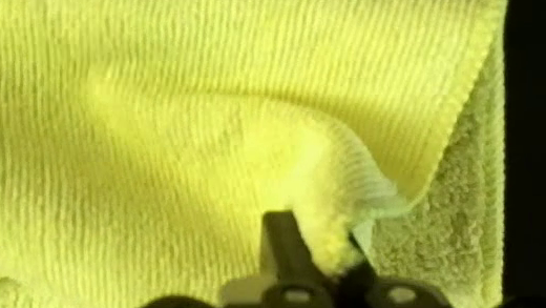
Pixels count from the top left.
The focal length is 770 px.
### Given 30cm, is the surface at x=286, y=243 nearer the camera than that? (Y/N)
Y

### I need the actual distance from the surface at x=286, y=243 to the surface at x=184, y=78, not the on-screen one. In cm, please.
5.5cm

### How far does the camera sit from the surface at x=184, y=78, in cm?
About 18.6cm from the camera.

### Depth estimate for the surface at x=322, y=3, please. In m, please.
0.180m, roughly.

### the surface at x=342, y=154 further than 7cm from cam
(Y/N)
Y

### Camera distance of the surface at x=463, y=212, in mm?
It's roughly 198mm from the lens.

